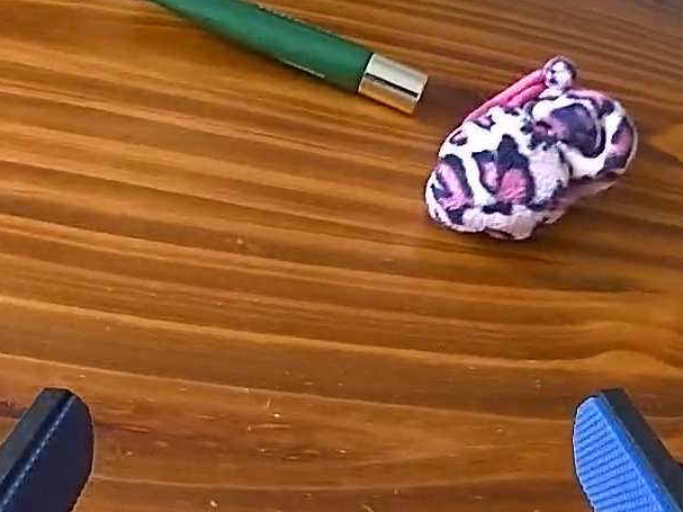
Q1. If the image were mistakenly rotated a full 360 degrees, which side of centre would the pink leopard scrunchie land on, left or right?
(1) left
(2) right
A1. 2

Q2. Exchanging the shiny gold cap at x=397, y=87 with the pink leopard scrunchie, does the pink leopard scrunchie travel toward the image's left or right side?
(1) right
(2) left
A2. 2

